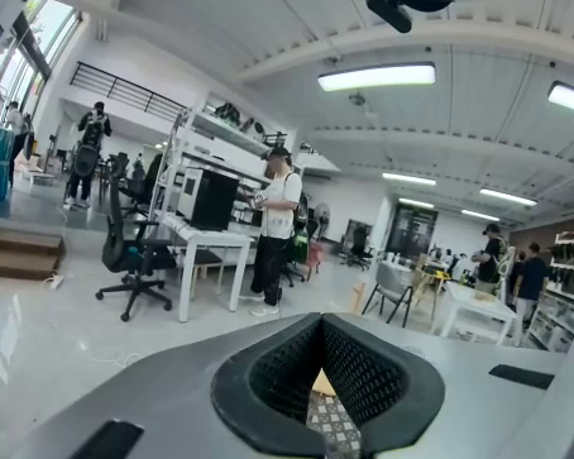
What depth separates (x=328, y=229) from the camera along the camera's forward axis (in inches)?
226.97

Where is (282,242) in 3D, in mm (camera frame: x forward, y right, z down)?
(1910, -46, 127)

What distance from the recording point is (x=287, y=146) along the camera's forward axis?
3.542 m

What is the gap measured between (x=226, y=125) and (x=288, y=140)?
1.691 m

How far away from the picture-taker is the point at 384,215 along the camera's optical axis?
504.2 centimetres

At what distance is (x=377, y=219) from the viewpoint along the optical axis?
4815 mm

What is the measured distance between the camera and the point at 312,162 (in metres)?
5.557

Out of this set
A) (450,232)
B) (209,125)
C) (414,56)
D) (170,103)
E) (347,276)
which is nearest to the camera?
(414,56)

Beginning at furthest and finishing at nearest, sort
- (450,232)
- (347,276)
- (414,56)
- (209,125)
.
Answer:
(450,232), (347,276), (209,125), (414,56)

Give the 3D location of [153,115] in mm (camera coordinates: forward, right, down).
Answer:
(6154, -5356, -4319)

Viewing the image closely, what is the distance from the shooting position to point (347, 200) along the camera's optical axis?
17.852 feet

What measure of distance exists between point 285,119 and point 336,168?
225.0cm

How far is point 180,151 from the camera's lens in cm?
179.9

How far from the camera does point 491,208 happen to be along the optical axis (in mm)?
3767

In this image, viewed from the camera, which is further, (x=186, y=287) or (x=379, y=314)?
(x=379, y=314)

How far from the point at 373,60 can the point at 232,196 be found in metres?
2.042

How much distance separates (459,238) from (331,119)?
5.325m

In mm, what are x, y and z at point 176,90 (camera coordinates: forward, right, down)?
(6094, -4537, -5354)

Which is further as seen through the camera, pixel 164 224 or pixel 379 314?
pixel 379 314

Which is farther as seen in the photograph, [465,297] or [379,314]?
[379,314]

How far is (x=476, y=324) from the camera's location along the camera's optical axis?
3.534ft

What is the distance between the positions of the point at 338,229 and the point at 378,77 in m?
4.515

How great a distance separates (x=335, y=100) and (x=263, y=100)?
1241 millimetres
